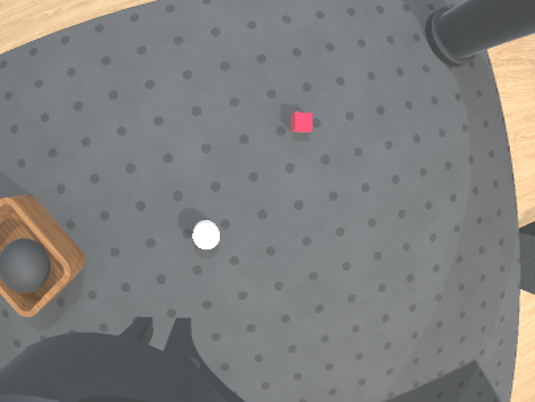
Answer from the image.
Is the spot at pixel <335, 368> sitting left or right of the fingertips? right
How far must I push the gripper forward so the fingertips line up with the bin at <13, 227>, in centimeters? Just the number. 28.6
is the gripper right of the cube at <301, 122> nope
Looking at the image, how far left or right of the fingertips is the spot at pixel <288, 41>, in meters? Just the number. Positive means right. +0.107
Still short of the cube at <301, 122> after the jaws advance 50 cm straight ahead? nope
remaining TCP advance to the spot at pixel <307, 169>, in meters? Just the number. 0.306
